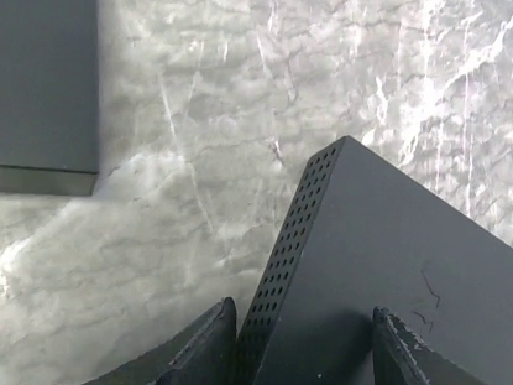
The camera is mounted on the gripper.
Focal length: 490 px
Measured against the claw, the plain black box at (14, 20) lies left.
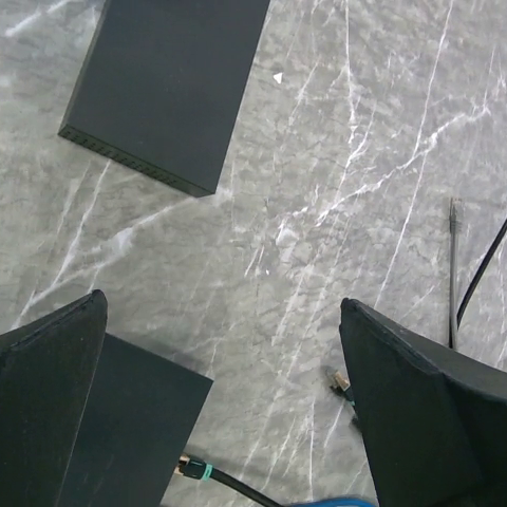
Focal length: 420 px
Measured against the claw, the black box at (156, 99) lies left.
